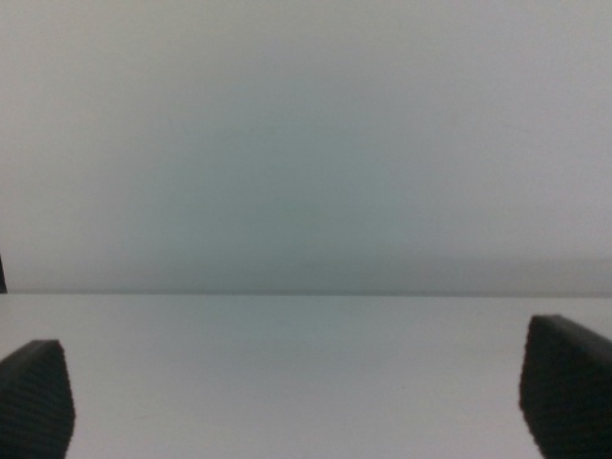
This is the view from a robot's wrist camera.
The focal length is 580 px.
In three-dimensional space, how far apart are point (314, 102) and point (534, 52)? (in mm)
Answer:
That's roughly 222 mm.
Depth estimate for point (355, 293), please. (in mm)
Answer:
Its depth is about 683 mm.
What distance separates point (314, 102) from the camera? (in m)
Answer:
Its depth is about 0.593 m.
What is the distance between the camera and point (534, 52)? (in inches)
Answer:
Maybe 23.2 in.
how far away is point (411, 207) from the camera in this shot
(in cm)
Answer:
About 64.6 cm.
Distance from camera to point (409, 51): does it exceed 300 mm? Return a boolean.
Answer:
True
